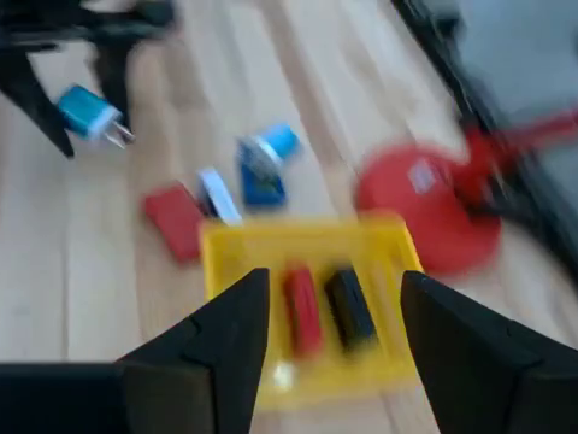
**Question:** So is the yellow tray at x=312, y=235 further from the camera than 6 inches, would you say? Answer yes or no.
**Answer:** Yes

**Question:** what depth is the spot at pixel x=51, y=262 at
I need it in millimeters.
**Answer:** 279 millimeters

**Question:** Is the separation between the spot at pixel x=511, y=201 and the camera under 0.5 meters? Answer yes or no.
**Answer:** Yes

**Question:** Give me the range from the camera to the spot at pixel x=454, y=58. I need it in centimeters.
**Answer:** 53.0 centimeters

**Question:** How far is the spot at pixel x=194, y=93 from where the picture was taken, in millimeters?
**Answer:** 400 millimeters

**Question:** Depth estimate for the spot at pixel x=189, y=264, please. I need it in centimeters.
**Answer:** 30.2 centimeters

